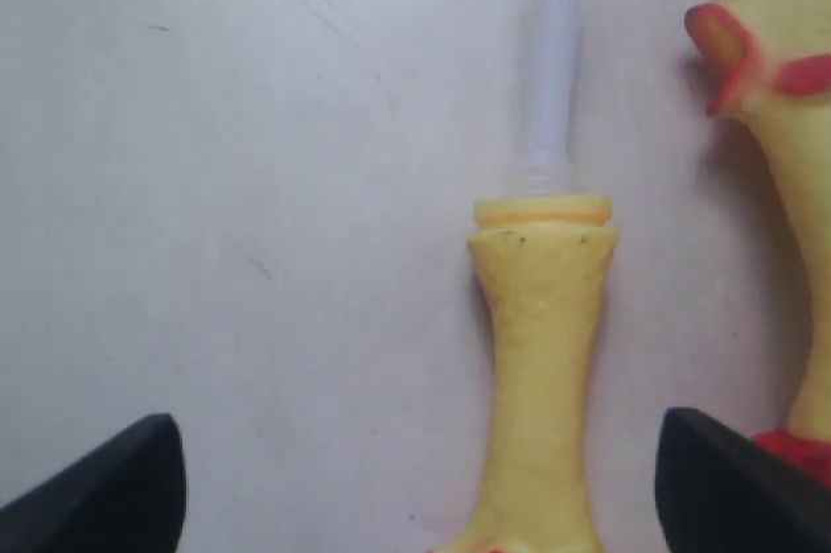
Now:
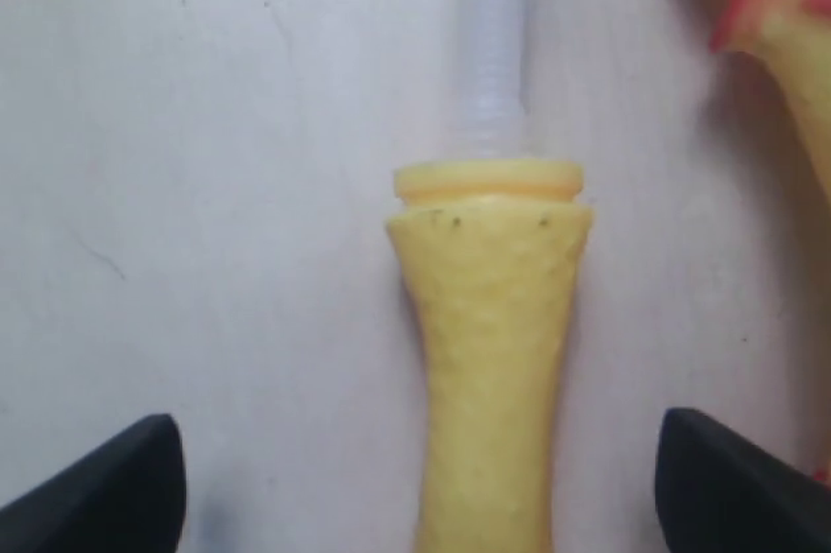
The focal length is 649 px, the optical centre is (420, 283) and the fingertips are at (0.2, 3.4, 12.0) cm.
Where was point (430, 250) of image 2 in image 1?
[501, 259]
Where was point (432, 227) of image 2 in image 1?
[504, 243]
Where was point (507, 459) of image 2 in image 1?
[554, 408]
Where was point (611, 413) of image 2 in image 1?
[629, 385]
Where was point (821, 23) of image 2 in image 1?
[789, 101]
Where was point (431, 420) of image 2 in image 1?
[498, 382]
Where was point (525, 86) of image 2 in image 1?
[570, 142]
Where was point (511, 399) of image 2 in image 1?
[557, 365]
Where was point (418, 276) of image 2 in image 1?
[491, 278]
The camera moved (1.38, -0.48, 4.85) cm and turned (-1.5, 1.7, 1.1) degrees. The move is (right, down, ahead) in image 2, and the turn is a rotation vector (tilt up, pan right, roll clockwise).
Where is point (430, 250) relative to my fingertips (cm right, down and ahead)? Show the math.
Same point in image 1: (501, 259)
Lens distortion: small
Corrected for the turn = (501, 259) rotated by (1.5, -1.7, -1.1) degrees = (481, 241)
Shift in x = 481 - 430 = 51 px
Pixels from centre = 481 - 420 = 61 px
Depth = (focal length * move right - pixels from centre * move ahead) / shift = (649 * 1.38 - 61 * 4.85) / 51 = (895.62 - 295.85) / 51 = 599.77 / 51 = 11.8 cm
Right of the camera = (x - centre x) * depth / focal length = (430 - 420) * 11.8 / 649 = 0.2 cm
Down from the camera = (y - centre y) * depth / focal length = (250 - 283) * 11.8 / 649 = -0.6 cm
From the fingertips = (right, down, depth) - fingertips = (0.2, -0.6, 11.8) - (0.2, 3.4, 12.0) = (0.0, -4.0, -0.2) cm
Would the fingertips close on that exact spot? no
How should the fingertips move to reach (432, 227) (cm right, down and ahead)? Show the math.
Same point in image 1: (504, 243)
Lens distortion: small
Corrected for the turn = (504, 243) rotated by (1.5, -1.7, -1.1) degrees = (484, 225)
Shift in x = 484 - 432 = 52 px
Pixels from centre = 484 - 420 = 64 px
Depth = (focal length * move right - pixels from centre * move ahead) / shift = (649 * 1.38 - 64 * 4.85) / 52 = (895.62 - 310.4) / 52 = 585.22 / 52 = 11.3 cm
Right of the camera = (x - centre x) * depth / focal length = (432 - 420) * 11.3 / 649 = 0.2 cm
Down from the camera = (y - centre y) * depth / focal length = (227 - 283) * 11.3 / 649 = -1.0 cm
From the fingertips = (right, down, depth) - fingertips = (0.2, -1.0, 11.3) - (0.2, 3.4, 12.0) = (0.0, -4.4, -0.7) cm
Would the fingertips close on that exact spot? no
